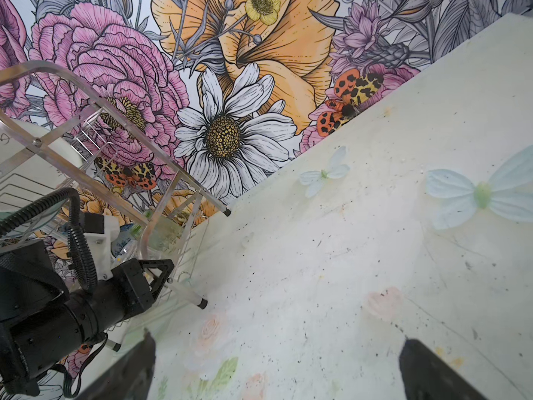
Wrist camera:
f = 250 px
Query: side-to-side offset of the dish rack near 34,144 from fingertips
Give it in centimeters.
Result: 30.7cm left
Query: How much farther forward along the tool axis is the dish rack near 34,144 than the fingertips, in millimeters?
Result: 265mm
